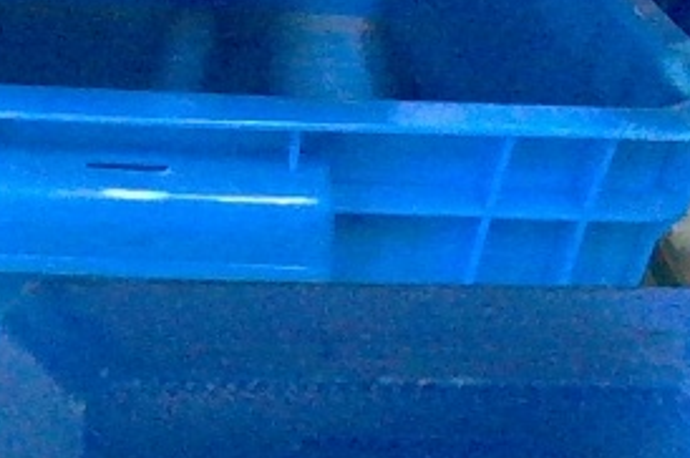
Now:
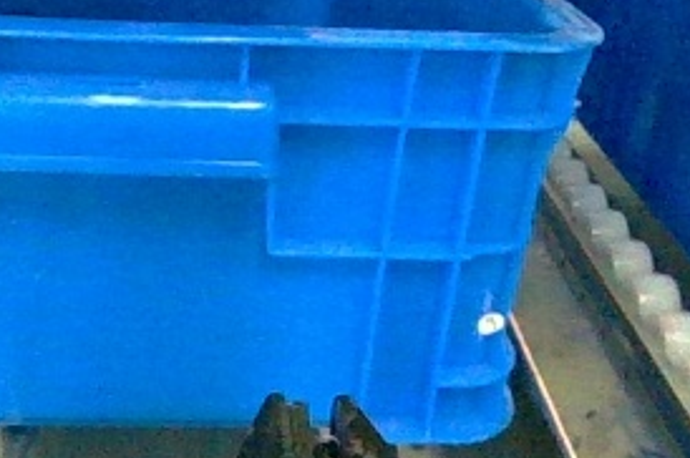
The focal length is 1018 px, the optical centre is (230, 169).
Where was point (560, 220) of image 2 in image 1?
hidden
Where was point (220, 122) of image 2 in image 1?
[261, 219]
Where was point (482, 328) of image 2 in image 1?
hidden
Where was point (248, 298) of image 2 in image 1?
hidden
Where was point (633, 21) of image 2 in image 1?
out of view
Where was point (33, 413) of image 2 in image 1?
out of view
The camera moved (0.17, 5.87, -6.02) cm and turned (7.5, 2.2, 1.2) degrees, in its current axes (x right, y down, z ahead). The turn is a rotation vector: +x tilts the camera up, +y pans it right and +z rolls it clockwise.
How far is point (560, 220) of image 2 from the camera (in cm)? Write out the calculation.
Match in image 1: hidden, so can't triangulate
Depth ≈ 62.2 cm
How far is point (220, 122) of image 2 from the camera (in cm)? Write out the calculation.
Match in image 1: (261, 219)
Lens distortion: small
Without the rotation = (261, 219) rotated by (-7.5, -2.2, -1.2) degrees = (224, 354)
Shift in y = 354 − 122 = 232 px
Pixels from centre = 354 − 169 = 185 px
Depth = (focal length × move down − pixels from centre × move ahead) ÷ shift = (1018 × 5.87 − 185 × (-6.02)) ÷ 232 = (5975.66 − (-1113.7)) ÷ 232 = 7089.36 ÷ 232 = 30.6 cm
